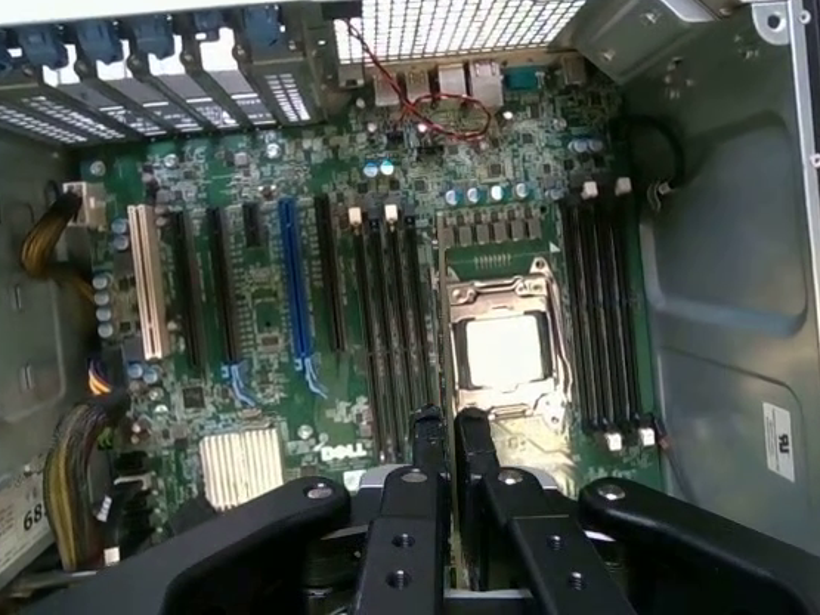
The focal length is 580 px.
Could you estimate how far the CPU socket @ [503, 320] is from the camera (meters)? about 0.340 m
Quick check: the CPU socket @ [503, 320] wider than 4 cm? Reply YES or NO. YES
